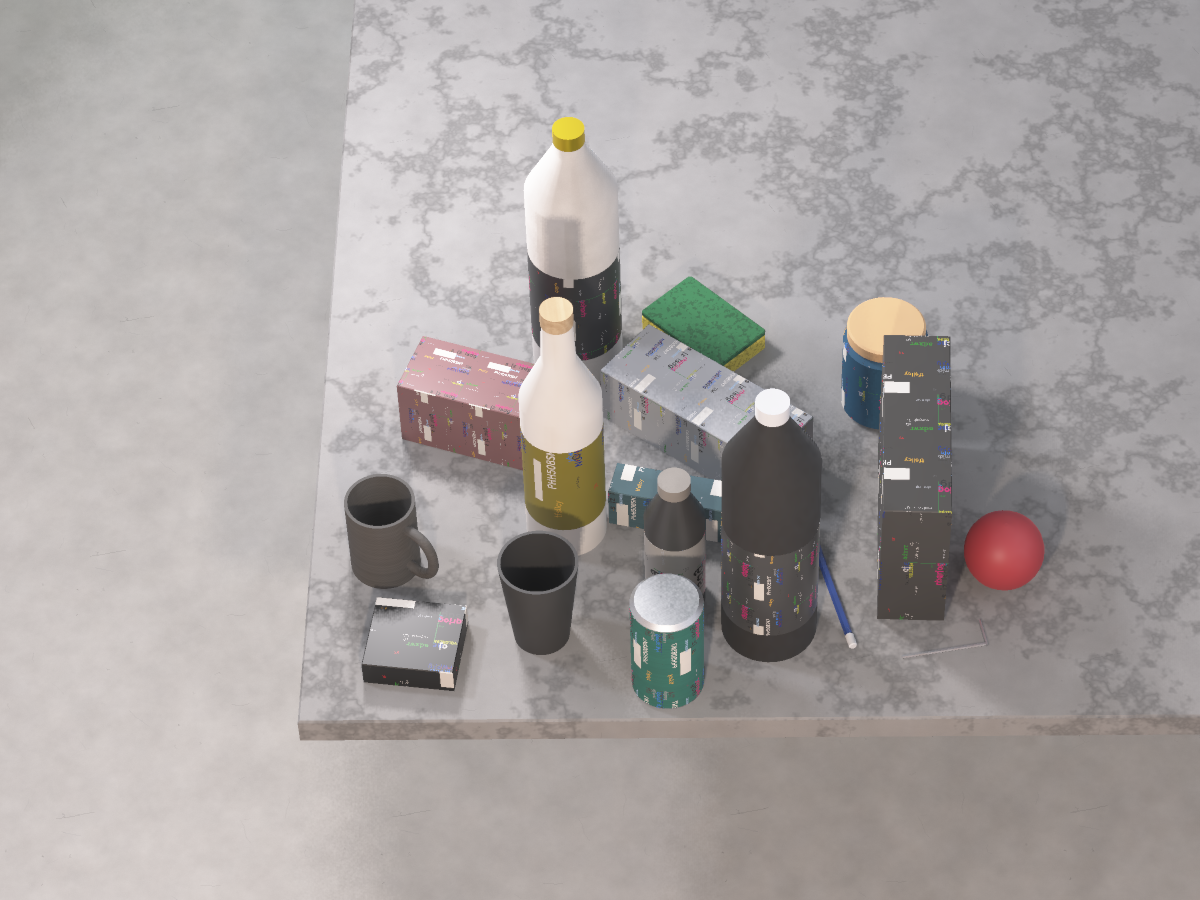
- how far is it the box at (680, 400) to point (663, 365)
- approximately 0.05 m
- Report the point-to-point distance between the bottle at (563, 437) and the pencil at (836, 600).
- approximately 0.30 m
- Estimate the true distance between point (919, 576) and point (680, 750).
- approximately 0.81 m
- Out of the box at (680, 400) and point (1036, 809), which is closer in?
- the box at (680, 400)
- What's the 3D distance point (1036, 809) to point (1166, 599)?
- approximately 0.68 m
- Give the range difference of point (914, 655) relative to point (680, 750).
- approximately -0.73 m
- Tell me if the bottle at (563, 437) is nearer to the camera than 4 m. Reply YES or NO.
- YES
